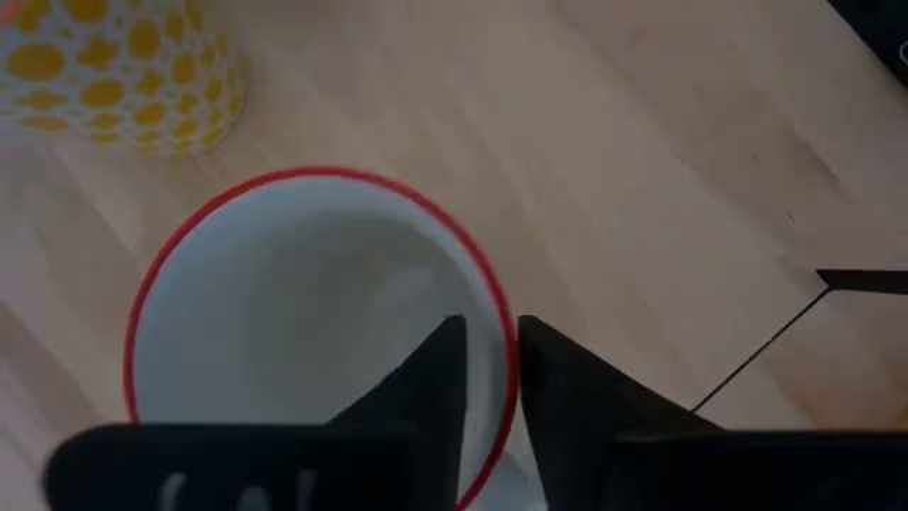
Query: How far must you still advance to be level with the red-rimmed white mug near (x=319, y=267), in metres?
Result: About 0.030 m.
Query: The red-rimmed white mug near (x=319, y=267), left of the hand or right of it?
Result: From what I can see, left.
